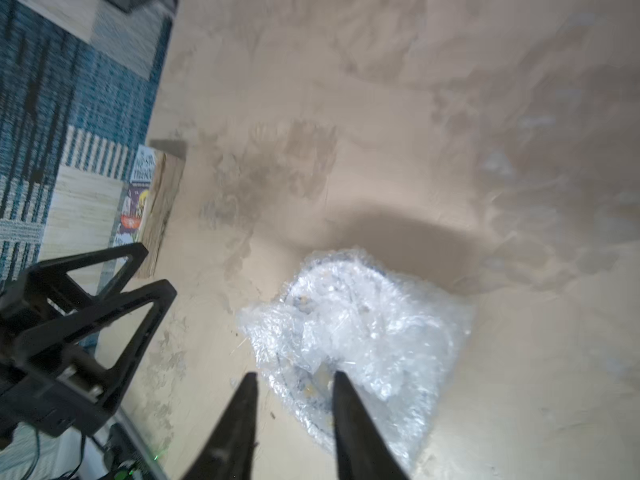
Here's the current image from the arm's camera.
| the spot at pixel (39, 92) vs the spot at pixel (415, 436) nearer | the spot at pixel (415, 436) |
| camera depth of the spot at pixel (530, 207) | 21.2 centimeters |
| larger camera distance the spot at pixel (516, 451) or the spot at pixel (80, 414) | the spot at pixel (516, 451) |
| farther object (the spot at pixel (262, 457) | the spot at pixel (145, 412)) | the spot at pixel (145, 412) |
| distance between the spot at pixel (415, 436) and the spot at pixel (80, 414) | 20.8 centimeters |
